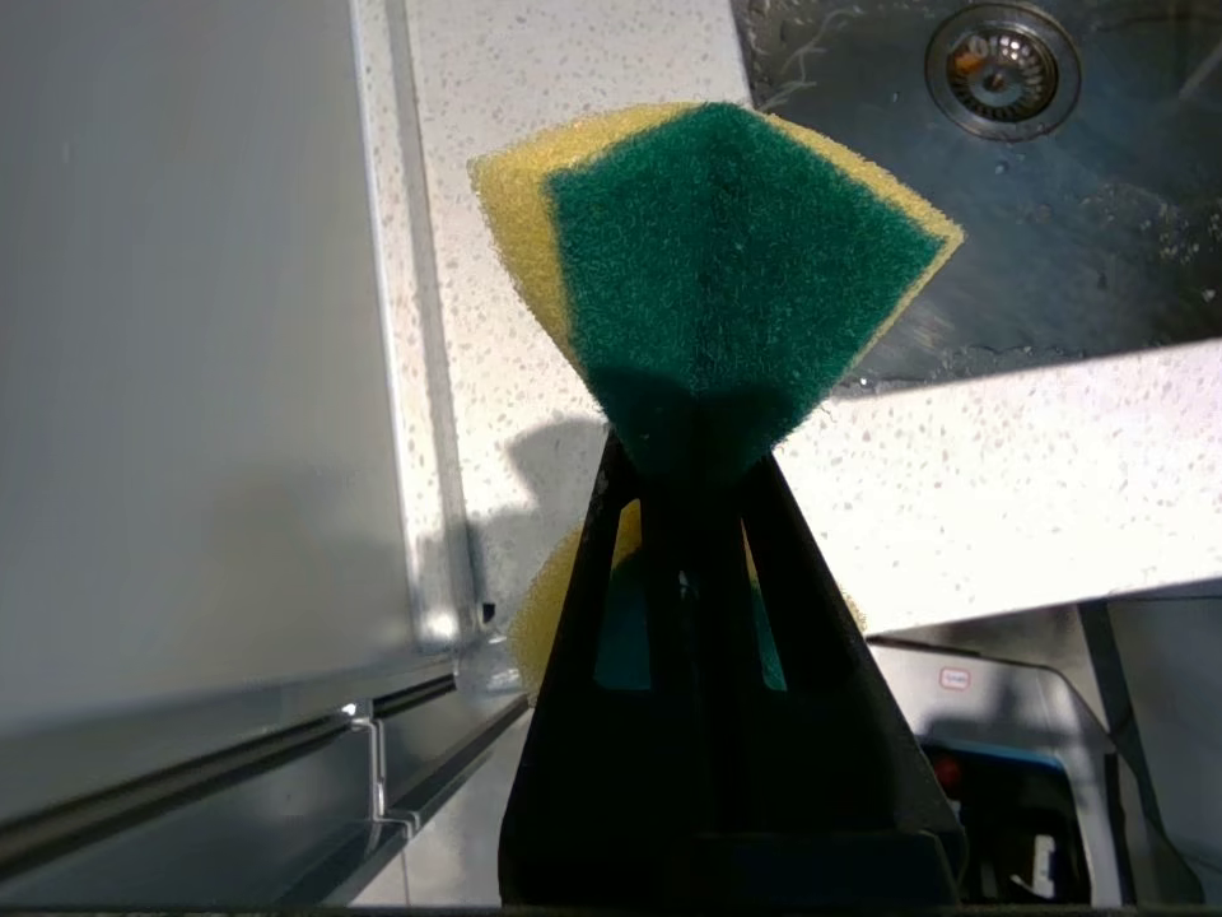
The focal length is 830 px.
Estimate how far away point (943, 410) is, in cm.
34.4
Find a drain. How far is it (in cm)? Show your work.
Position in the image: (1001, 59)
Edges: (927, 72), (1080, 72)
Size in the image = 1080 − 927 = 153 px
Actual size ≈ 9.6 cm
Distance = focal length × actual size / size in the image = 830 × 9.6 / 153 = 52.1 cm
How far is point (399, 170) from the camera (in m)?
0.332
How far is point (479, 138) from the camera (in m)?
0.377
